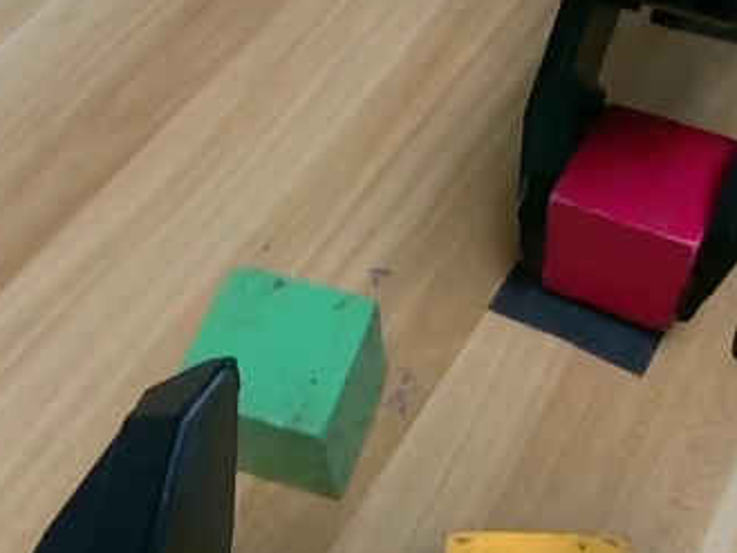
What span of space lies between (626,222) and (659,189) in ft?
0.048

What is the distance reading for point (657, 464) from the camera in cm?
23.3

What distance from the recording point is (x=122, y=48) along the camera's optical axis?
1.135 feet

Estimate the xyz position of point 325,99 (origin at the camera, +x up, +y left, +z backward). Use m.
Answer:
(0.063, 0.015, -0.325)

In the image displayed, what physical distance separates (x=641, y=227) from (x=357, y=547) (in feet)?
0.364

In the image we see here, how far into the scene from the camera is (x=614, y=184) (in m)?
0.240

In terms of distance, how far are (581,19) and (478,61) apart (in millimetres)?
98

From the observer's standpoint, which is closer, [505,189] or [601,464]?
[601,464]

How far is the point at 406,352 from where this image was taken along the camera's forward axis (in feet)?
0.851

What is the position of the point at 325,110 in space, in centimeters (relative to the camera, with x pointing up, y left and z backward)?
(5.9, 1.5, -32.1)

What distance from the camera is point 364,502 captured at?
0.757 feet

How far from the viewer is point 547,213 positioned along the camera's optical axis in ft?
0.805

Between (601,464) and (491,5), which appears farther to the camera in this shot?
(491,5)

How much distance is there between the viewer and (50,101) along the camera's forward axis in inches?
12.96

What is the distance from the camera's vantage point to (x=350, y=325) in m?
0.218

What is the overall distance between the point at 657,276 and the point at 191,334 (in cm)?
13.5
